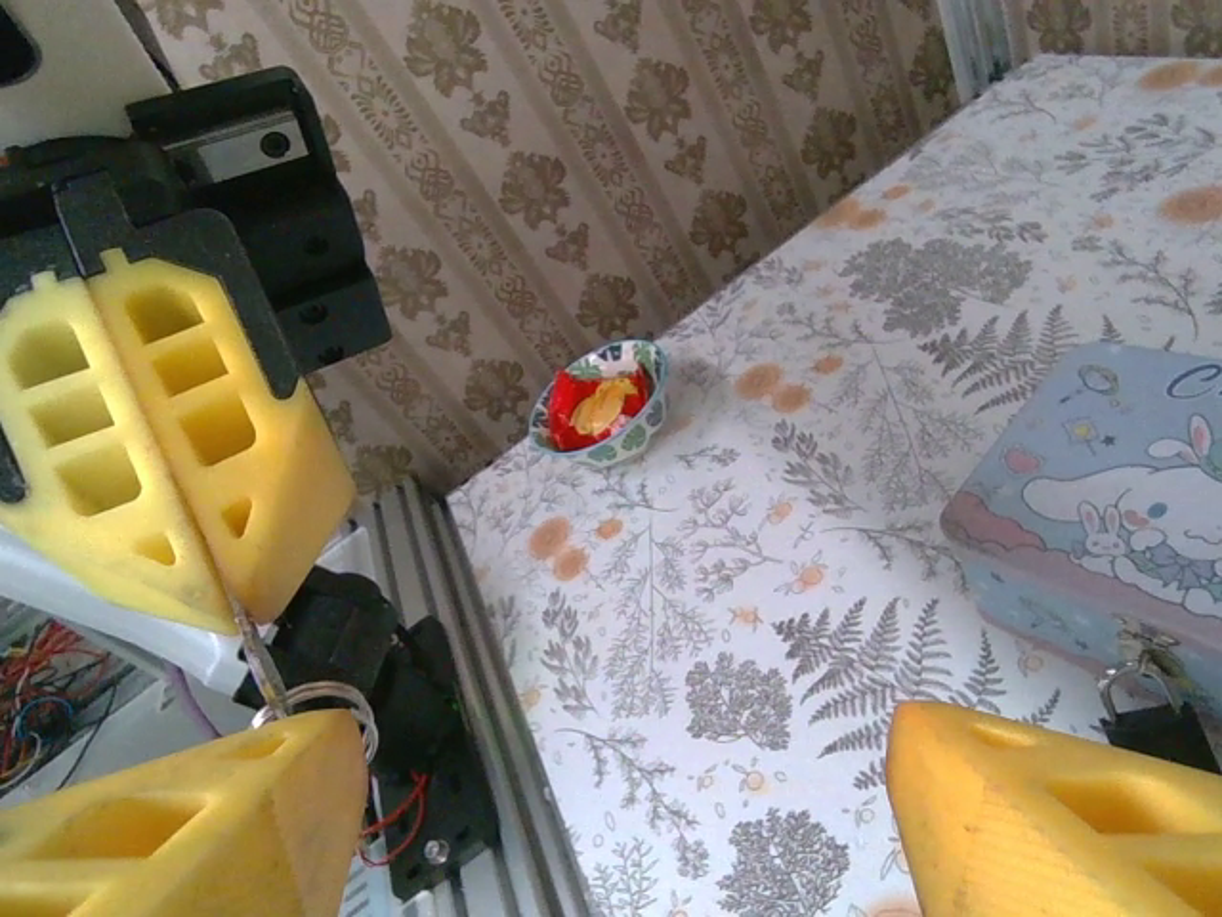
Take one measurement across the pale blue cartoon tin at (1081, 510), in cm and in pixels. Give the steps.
Physical size: about 14.6 cm
Edges: (1081, 348), (1081, 663)
Size in pixels = 663 - 348 = 315 px
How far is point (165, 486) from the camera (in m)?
0.119
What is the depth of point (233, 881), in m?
0.064
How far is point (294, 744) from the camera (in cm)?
7.9
